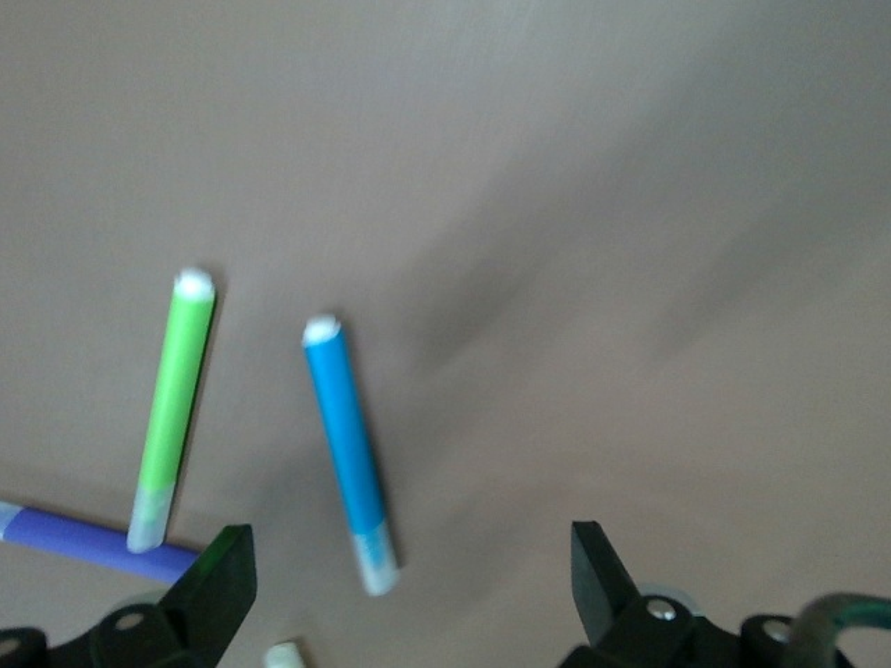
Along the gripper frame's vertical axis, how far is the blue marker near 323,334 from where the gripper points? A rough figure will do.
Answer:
5 centimetres up.
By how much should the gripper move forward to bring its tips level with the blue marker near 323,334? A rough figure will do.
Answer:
5 centimetres.
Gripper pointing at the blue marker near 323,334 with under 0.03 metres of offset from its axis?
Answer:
No.
